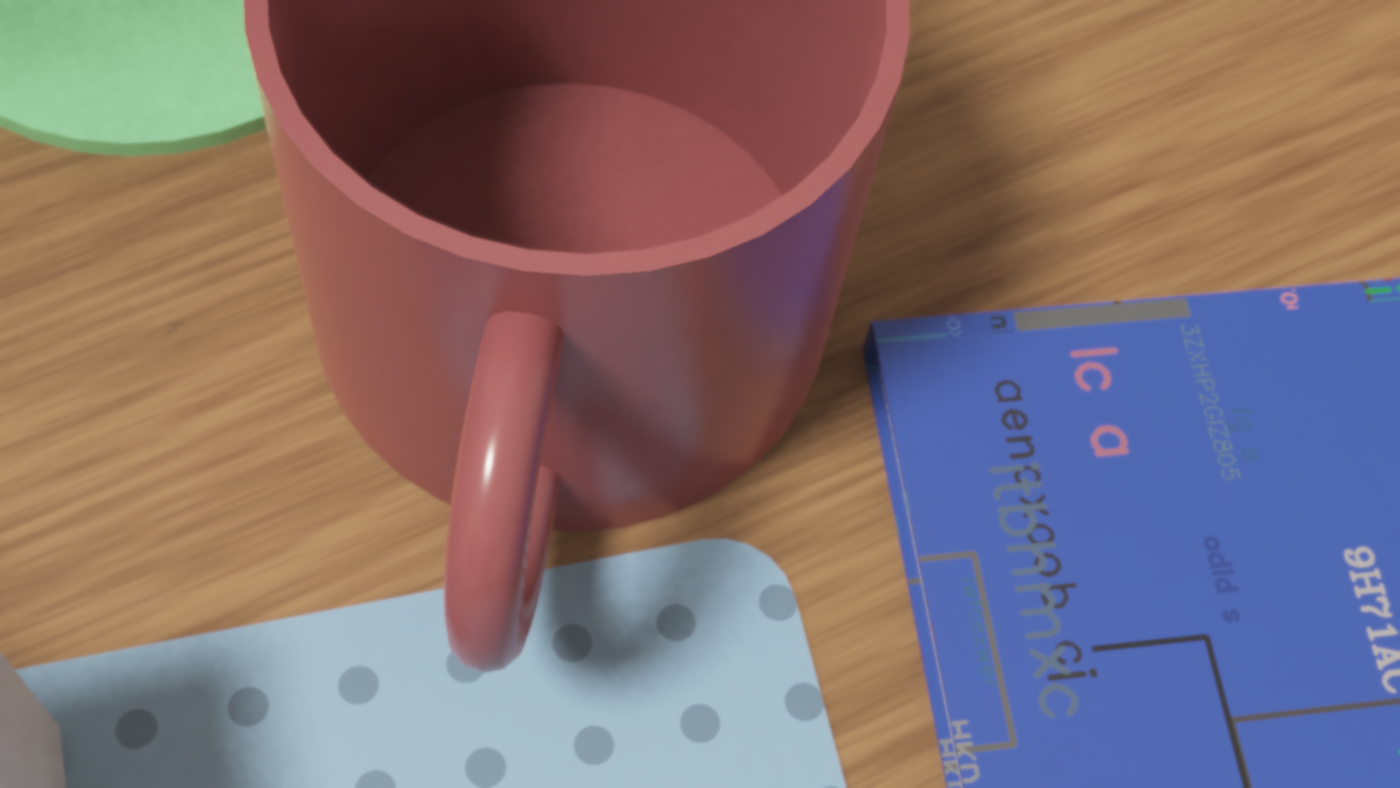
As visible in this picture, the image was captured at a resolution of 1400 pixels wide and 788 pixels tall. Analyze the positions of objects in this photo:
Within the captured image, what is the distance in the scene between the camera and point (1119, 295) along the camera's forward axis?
1.061 ft

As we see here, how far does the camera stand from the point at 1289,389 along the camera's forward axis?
30.5 cm

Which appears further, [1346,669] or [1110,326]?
[1110,326]

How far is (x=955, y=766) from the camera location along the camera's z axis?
283 mm

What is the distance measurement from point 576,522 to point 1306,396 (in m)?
0.120

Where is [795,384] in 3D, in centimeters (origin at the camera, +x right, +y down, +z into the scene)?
(1.5, -0.1, 28.9)

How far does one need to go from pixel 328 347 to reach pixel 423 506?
0.031 metres

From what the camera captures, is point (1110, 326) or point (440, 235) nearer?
point (440, 235)

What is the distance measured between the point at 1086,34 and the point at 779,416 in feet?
0.349

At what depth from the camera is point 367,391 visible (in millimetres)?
278

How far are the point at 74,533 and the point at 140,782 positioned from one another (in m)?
0.042

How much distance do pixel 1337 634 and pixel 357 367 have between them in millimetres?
153

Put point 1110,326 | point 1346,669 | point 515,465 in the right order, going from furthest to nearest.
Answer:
point 1110,326
point 1346,669
point 515,465

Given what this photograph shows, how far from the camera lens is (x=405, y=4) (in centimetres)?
29.2

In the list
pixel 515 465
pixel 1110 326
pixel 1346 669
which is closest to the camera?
pixel 515 465

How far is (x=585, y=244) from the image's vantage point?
315 mm

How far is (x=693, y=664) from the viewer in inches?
11.32

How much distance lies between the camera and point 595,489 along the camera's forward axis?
28.2 cm

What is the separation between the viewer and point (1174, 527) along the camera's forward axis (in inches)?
11.53

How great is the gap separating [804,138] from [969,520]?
0.067 metres

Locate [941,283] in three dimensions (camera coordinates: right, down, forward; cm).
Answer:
(4.1, -1.9, 32.2)

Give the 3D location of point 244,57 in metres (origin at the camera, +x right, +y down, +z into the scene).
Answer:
(-0.079, -0.058, 0.327)
